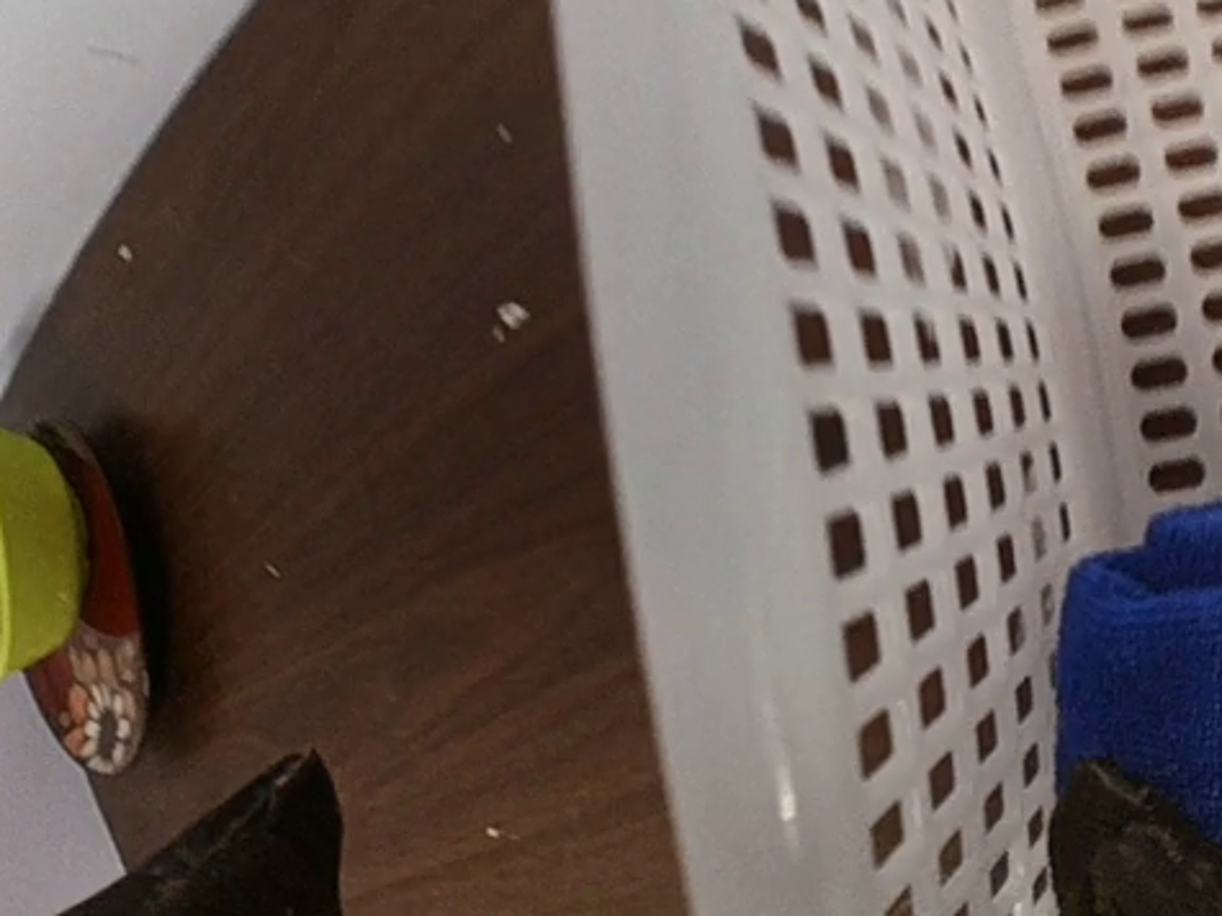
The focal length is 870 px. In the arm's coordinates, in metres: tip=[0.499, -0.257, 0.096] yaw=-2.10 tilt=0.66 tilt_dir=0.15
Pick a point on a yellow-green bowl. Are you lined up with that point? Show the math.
Yellow-green bowl: pixel (9, 528)
Where the gripper would land if it went straight down: (877, 659)
Gap right in the image ≈ -0.298 m
Gap up in the image ≈ 0.006 m
Image right, in the arm's axes = (cos(yaw), sin(yaw)) = (cos(-2.10), sin(-2.10)) = (-0.505, -0.863)
Image up, in the arm's axes = (-sin(yaw), cos(yaw)) = (0.863, -0.505)
Move = gap right * image right + gap up * image up = -0.298 * (-0.505, -0.863) + 0.006 * (0.863, -0.505) = (0.156, 0.254) m
Target = tip + move = (0.499, -0.257) + (0.156, 0.254) = (0.655, -0.003) m
Length of the move = sqrt(0.156^2 + 0.254^2) = 0.298 m
Lined up (within 0.02 m)? 0.298 >= 0.02, so no
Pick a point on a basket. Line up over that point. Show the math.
Basket: pixel (1027, 83)
Where the gripper would land if it went straight down: (877, 659)
Gap right in the image ≈ 0.035 m
Gap up in the image ≈ 0.115 m
Image right, in the arm's axes = (cos(yaw), sin(yaw)) = (cos(-2.10), sin(-2.10)) = (-0.505, -0.863)
Image up, in the arm's axes = (-sin(yaw), cos(yaw)) = (0.863, -0.505)
Move = gap right * image right + gap up * image up = 0.035 * (-0.505, -0.863) + 0.115 * (0.863, -0.505) = (0.082, -0.088) m
Target = tip + move = (0.499, -0.257) + (0.082, -0.088) = (0.581, -0.345) m
Length of the move = sqrt(0.082^2 + (-0.088)^2) = 0.120 m
Lined up before moving (within 0.02 m)? 0.120 >= 0.02, so no
